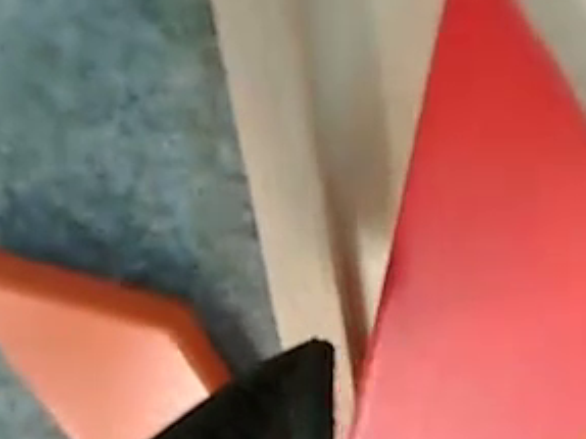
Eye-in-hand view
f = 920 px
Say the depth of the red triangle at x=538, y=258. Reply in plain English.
The photo places the red triangle at x=538, y=258 at a depth of 0.110 metres.
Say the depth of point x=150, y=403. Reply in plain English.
The photo places point x=150, y=403 at a depth of 0.145 metres.
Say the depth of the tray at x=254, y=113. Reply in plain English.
The photo places the tray at x=254, y=113 at a depth of 0.120 metres.
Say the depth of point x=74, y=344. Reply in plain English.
The photo places point x=74, y=344 at a depth of 0.141 metres.
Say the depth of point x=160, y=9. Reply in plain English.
The photo places point x=160, y=9 at a depth of 0.124 metres.
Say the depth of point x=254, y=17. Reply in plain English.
The photo places point x=254, y=17 at a depth of 0.114 metres.
